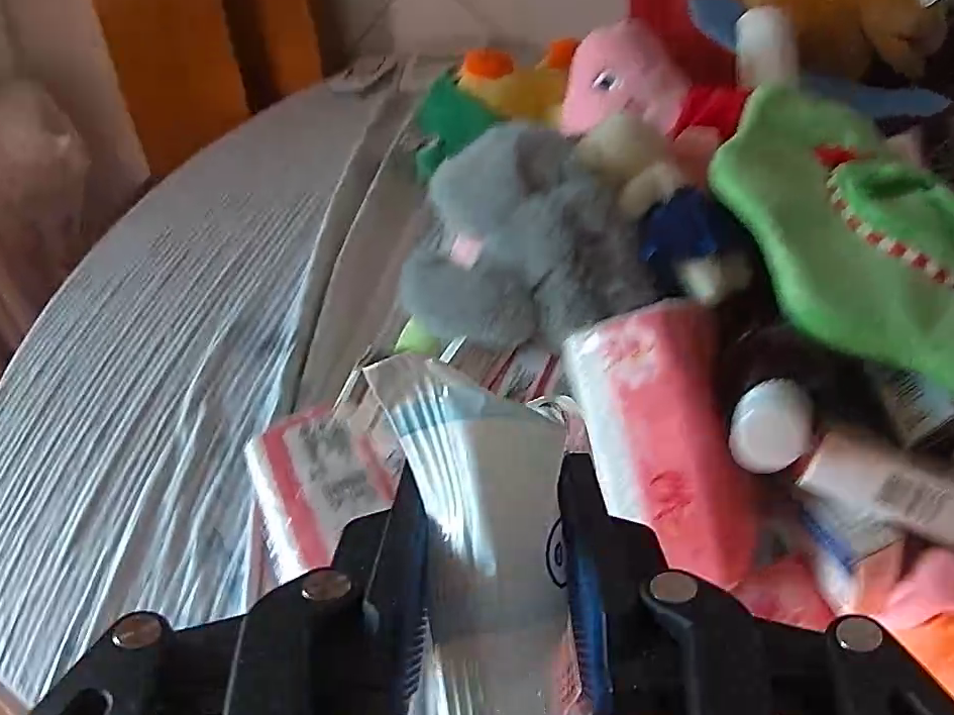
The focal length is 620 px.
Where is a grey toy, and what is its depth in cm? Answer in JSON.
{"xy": [559, 268], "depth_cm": 26.7}
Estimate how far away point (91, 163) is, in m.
1.018
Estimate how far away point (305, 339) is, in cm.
39.6
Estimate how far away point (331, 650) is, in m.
0.071
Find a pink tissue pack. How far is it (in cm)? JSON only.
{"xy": [638, 373], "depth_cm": 22.6}
